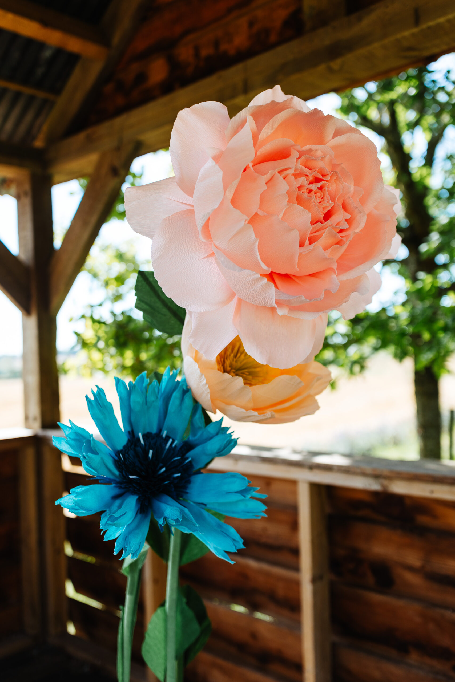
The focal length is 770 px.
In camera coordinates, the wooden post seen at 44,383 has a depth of 139 in.
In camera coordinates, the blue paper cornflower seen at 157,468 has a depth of 51 in.
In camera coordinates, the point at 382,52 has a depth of 95 in.
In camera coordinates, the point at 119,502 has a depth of 50 in.
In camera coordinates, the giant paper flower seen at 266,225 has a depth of 49 in.
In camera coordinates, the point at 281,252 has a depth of 49 in.
